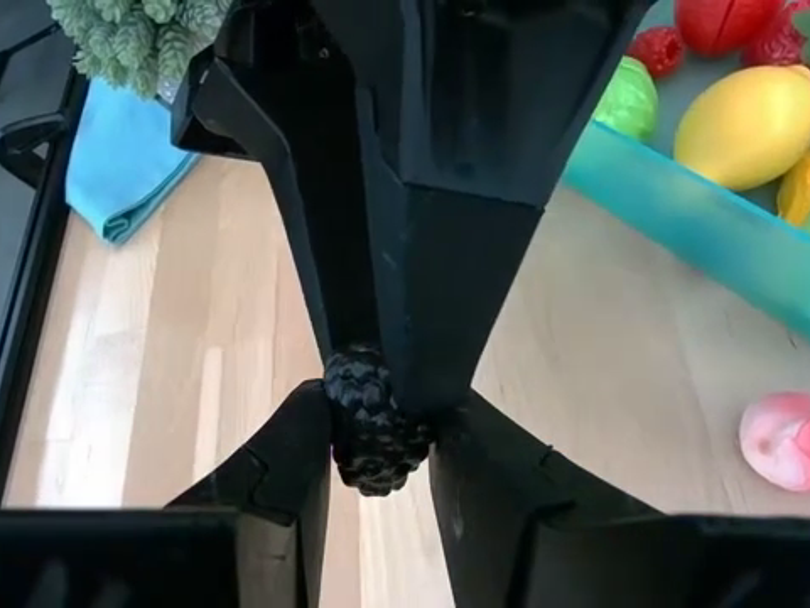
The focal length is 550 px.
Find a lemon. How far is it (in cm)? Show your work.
Location: (751, 120)
Edges: (723, 78), (773, 177)
Apparent size = √((773 − 723)² + (177 − 78)²) = 111 px
True size ≈ 4.2 cm
Distance from the camera = focal length × true size / apparent size = 550 × 4.2 / 111 = 20.8 cm
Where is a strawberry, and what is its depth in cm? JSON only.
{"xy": [657, 49], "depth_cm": 25.0}
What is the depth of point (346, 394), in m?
0.093
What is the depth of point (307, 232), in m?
0.106
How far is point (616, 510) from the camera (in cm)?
5.9
